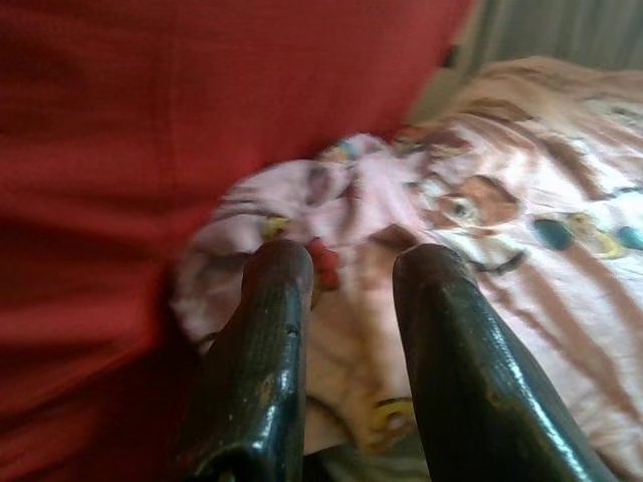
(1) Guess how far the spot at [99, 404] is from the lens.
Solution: It's 15.1 inches away.
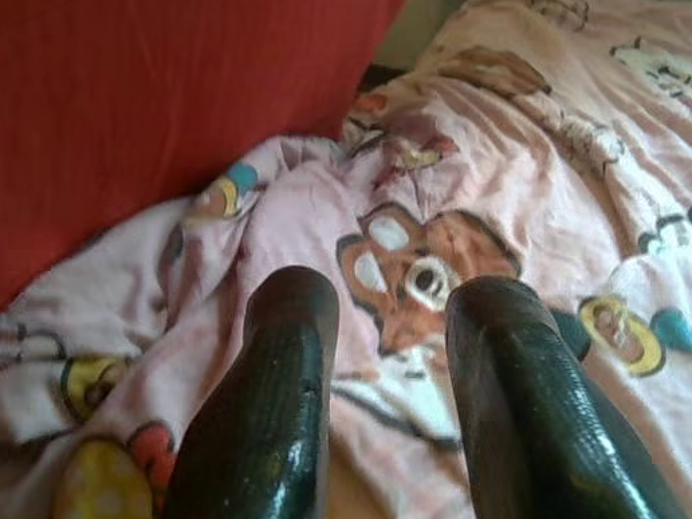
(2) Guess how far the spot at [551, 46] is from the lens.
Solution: It's 35.5 inches away.
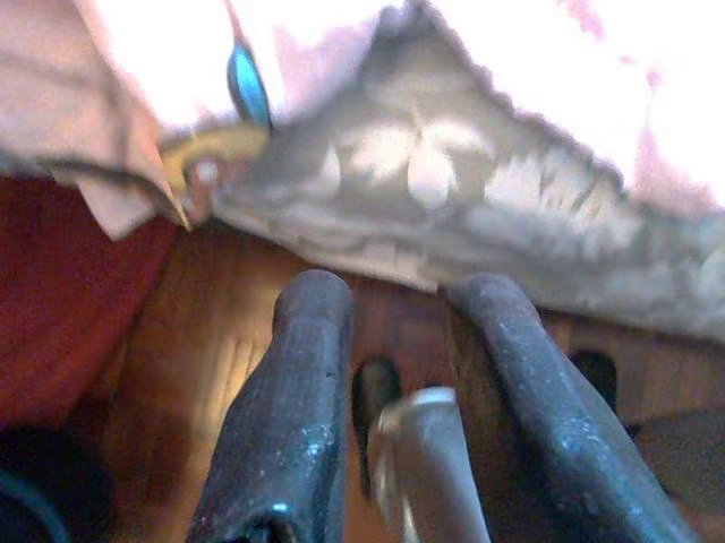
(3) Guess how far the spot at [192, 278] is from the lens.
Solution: It's 25.2 inches away.
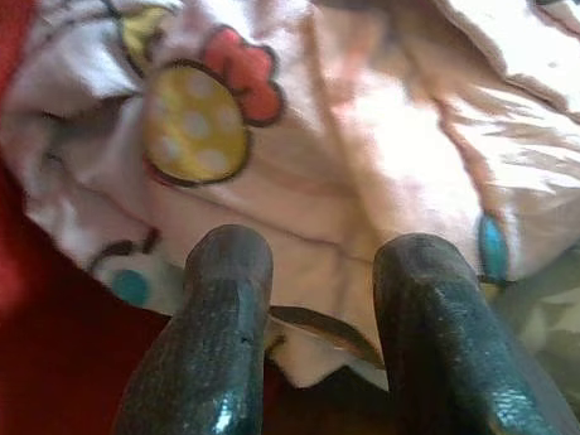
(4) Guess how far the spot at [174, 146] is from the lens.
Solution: It's 10.5 inches away.
